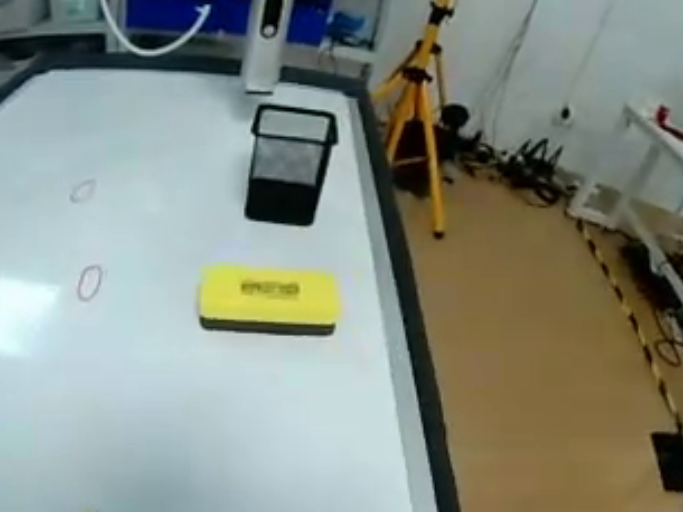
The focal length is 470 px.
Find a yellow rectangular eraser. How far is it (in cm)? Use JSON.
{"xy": [238, 298], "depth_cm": 34.6}
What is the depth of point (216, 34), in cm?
161.0
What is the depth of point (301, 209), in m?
0.454
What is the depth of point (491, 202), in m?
2.271
